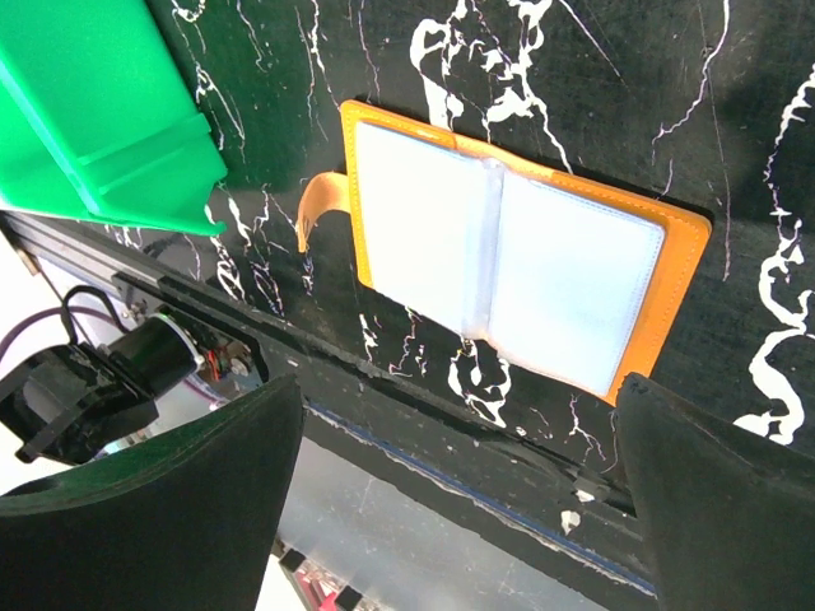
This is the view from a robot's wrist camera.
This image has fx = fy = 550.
the green bin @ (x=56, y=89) depth from viewpoint: 0.238 m
the green bin lateral side relative to the gripper: left
